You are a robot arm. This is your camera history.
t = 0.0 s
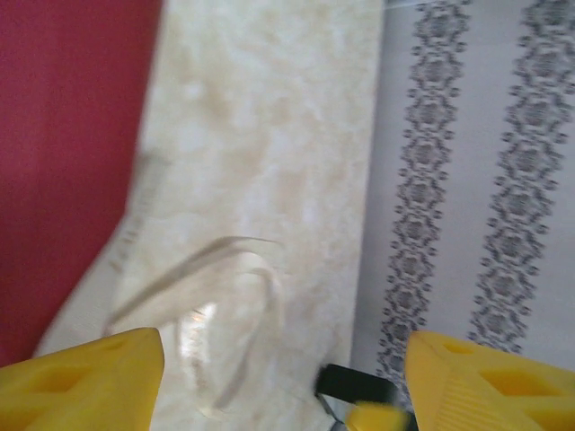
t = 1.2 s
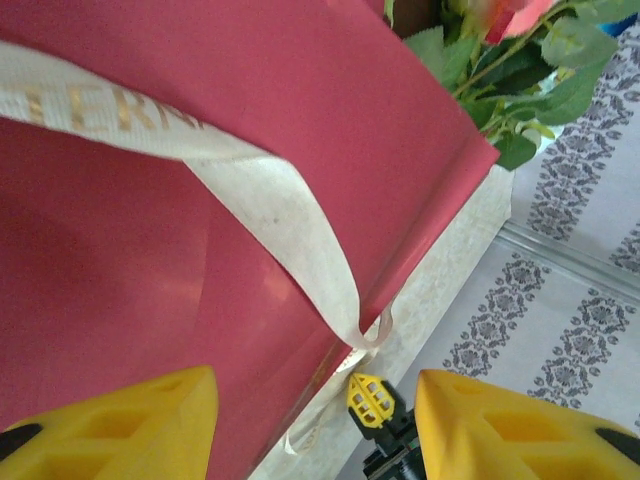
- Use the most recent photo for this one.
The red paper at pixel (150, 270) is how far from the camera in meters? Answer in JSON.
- {"answer_m": 0.118}
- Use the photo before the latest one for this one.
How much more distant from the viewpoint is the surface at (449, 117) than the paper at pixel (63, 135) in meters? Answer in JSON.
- {"answer_m": 0.342}
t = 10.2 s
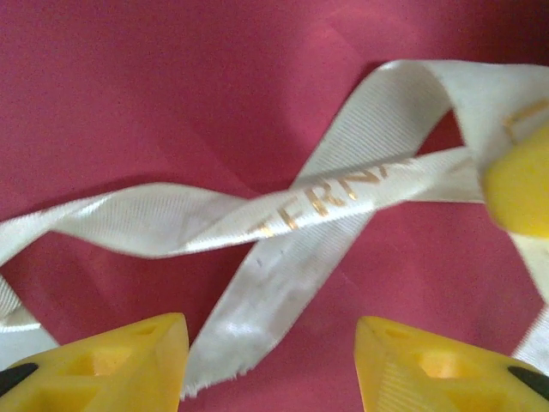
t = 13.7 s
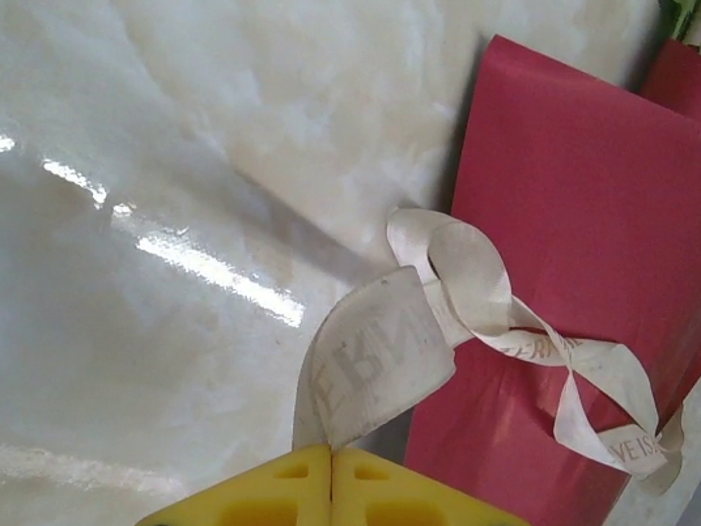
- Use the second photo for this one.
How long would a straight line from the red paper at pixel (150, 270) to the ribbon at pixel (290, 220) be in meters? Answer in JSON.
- {"answer_m": 0.047}
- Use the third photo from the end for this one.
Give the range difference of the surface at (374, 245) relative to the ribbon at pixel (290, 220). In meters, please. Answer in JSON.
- {"answer_m": 0.053}
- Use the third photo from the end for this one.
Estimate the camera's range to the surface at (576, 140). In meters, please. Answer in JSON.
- {"answer_m": 0.468}
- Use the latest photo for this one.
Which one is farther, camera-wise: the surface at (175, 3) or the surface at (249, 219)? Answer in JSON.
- {"answer": "surface at (249, 219)"}
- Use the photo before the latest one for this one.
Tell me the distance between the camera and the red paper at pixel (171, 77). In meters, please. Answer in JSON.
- {"answer_m": 0.105}
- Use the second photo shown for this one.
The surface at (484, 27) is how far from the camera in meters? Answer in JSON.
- {"answer_m": 0.211}
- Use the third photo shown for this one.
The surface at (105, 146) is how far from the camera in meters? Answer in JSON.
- {"answer_m": 0.104}
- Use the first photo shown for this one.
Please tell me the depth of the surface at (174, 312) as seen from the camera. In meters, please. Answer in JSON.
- {"answer_m": 0.247}
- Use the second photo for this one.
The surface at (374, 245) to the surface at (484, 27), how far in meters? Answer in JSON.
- {"answer_m": 0.136}
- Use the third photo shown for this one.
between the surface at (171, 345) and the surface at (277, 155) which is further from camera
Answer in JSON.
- {"answer": "surface at (277, 155)"}
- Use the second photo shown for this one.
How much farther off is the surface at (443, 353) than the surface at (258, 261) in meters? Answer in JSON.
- {"answer_m": 0.566}
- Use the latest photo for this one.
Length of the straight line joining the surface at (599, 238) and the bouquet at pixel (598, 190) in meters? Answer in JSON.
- {"answer_m": 0.024}
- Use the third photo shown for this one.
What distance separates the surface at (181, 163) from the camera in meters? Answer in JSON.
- {"answer_m": 0.113}
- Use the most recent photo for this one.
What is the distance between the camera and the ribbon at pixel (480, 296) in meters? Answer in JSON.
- {"answer_m": 0.201}
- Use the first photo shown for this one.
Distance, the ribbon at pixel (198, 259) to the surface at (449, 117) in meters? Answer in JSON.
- {"answer_m": 0.433}
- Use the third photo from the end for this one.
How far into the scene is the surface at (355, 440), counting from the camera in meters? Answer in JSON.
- {"answer_m": 0.619}
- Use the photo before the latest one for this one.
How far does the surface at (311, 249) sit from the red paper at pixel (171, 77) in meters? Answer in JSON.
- {"answer_m": 0.080}
